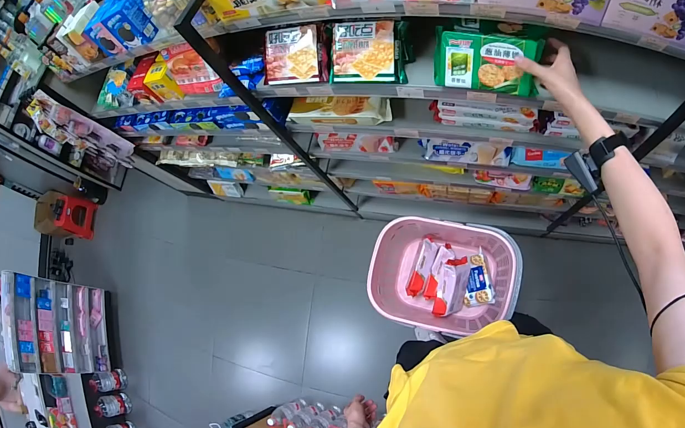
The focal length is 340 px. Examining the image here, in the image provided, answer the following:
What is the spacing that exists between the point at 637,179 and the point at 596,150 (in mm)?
80

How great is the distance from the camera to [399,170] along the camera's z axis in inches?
44.72

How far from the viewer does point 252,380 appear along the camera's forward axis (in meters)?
1.690

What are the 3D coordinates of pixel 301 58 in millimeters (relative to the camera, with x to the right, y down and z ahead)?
(-95, -315, 649)

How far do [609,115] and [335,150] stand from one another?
763 mm

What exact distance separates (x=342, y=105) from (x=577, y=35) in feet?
1.932

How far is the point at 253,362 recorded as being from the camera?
1.729 metres

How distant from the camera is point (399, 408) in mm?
454

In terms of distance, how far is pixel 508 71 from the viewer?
1.654 feet

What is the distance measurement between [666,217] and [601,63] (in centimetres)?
44.7

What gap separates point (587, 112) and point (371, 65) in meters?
0.395

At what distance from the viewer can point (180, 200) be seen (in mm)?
2010

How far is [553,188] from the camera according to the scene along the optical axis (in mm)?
949

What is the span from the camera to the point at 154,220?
2.074 metres

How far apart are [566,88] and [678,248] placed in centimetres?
29.0

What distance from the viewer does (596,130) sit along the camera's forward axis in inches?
15.04

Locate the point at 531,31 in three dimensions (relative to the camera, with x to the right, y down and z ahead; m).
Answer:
(0.322, -0.330, 0.474)

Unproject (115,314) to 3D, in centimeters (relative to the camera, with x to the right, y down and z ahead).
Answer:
(-173.4, 74.0, 204.6)
